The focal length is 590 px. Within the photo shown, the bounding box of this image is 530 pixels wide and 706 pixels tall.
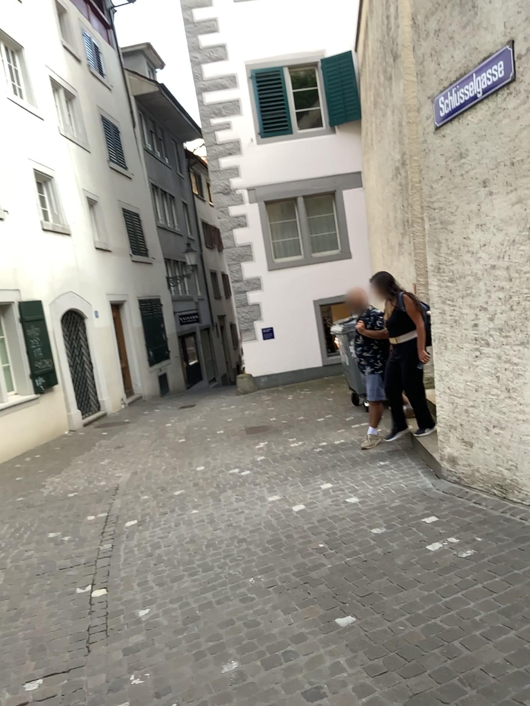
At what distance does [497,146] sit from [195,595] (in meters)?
3.11

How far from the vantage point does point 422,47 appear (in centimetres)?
411

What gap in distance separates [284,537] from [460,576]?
141 centimetres

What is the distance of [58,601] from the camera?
379 cm

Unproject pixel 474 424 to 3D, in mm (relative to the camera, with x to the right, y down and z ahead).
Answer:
(1403, 528, 3918)

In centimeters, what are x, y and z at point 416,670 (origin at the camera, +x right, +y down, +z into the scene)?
(58, 122, 222)

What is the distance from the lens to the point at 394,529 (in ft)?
12.1

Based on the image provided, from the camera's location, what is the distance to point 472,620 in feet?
8.07

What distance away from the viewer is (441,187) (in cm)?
399

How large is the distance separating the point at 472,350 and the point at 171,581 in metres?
2.43

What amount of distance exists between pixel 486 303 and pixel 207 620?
2.46 m

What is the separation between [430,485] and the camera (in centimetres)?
434

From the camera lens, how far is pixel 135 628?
3.17 meters

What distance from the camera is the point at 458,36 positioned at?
365cm

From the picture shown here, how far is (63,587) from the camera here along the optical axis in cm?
401

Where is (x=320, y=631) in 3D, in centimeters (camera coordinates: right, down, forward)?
(26, 130, 268)
